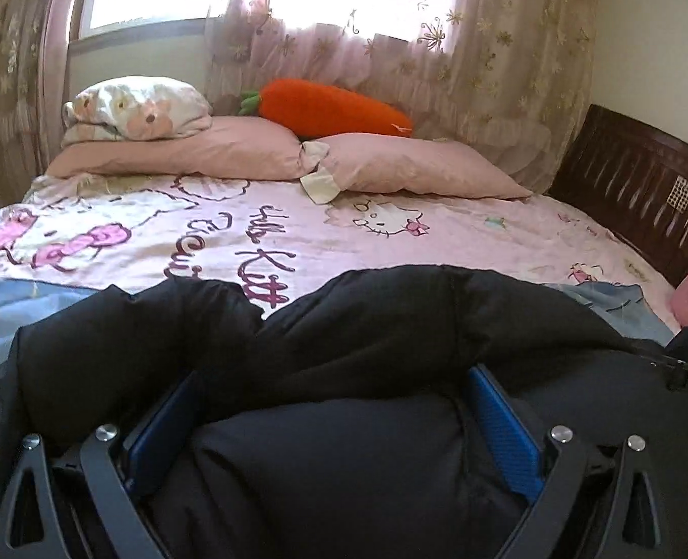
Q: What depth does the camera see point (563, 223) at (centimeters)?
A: 79.0 centimeters
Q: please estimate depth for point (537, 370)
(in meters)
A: 0.129 meters
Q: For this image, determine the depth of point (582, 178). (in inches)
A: 43.2 inches
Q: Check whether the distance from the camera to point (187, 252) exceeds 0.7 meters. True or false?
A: false
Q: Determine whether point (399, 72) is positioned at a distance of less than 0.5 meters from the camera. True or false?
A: false
